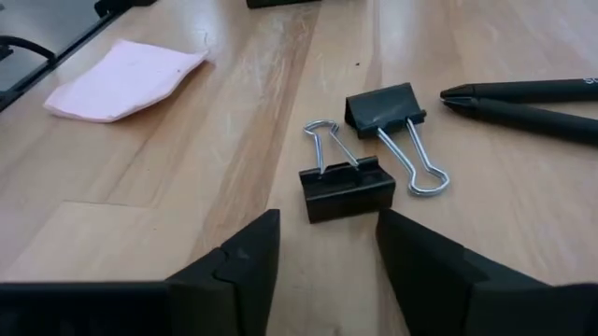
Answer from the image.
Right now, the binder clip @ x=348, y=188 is 1.4 cm from the gripper tips.
